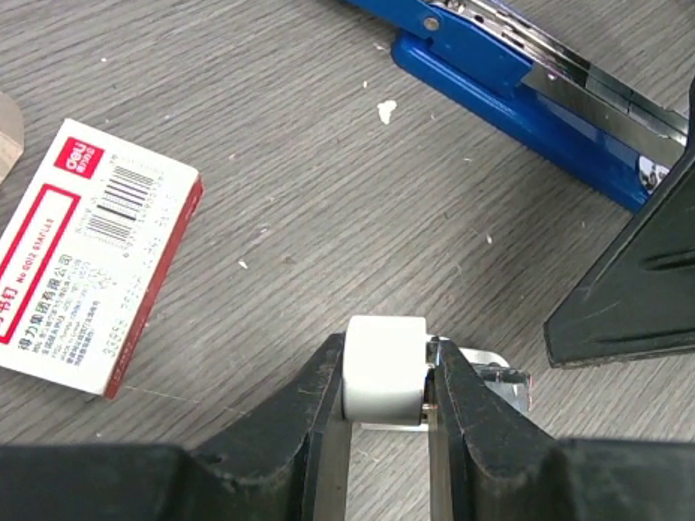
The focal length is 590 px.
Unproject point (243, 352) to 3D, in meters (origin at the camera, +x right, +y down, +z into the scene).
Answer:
(-0.032, 0.028, 0.183)

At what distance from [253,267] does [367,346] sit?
0.089 metres

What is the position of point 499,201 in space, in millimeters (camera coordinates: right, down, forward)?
(61, -24, 232)

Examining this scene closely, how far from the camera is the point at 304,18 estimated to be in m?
0.224

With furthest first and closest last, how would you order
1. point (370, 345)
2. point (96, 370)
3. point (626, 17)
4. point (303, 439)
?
point (626, 17), point (96, 370), point (370, 345), point (303, 439)

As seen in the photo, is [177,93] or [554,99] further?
[554,99]

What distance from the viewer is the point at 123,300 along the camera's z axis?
0.160 m

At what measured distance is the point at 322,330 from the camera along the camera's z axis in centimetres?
19.3

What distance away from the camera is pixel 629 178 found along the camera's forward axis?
0.248m

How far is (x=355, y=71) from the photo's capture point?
0.225 metres

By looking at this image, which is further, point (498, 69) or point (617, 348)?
point (498, 69)

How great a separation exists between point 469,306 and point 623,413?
80 millimetres

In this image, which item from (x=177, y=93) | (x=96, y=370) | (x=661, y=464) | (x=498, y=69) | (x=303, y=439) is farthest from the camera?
(x=498, y=69)

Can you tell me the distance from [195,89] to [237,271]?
64 millimetres

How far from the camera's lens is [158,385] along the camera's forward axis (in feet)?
0.567

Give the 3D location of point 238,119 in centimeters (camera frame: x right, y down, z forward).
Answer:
(-3.6, -4.8, 20.4)

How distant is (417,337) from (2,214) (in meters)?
0.128

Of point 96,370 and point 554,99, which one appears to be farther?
point 554,99

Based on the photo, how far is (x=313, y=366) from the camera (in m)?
0.120

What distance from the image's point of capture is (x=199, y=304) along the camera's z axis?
0.183 meters

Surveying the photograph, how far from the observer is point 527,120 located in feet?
0.773

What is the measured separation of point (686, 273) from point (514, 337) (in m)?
0.075

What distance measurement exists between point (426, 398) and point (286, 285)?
0.090m
